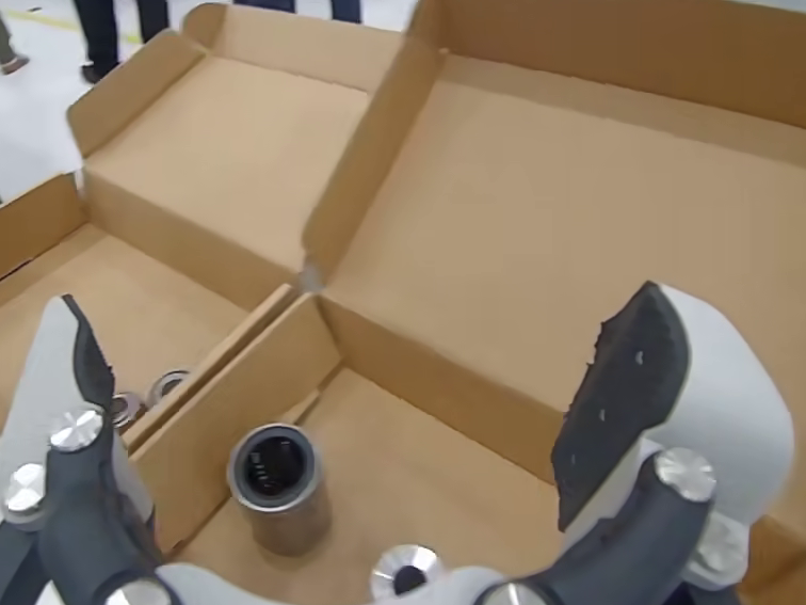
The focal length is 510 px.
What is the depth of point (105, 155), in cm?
52.7
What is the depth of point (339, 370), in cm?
39.1
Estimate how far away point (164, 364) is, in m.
0.413
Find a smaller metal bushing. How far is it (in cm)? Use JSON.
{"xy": [274, 466], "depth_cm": 29.0}
